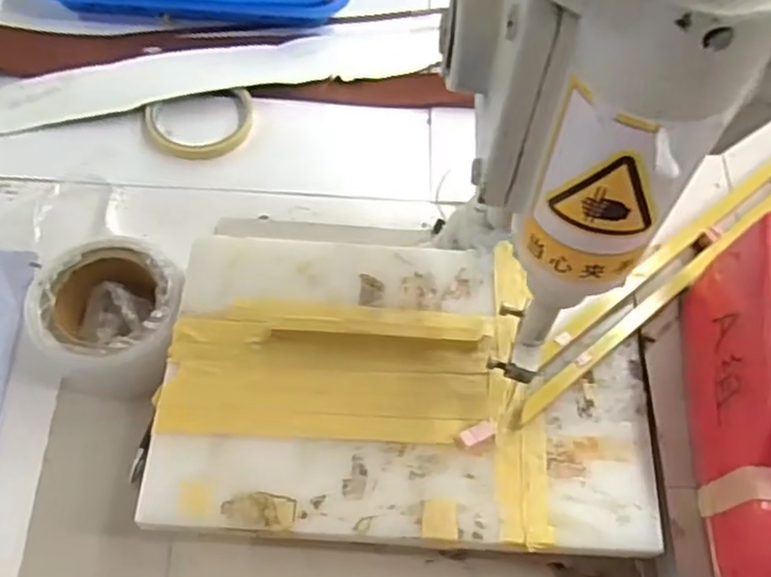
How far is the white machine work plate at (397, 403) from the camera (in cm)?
43.1
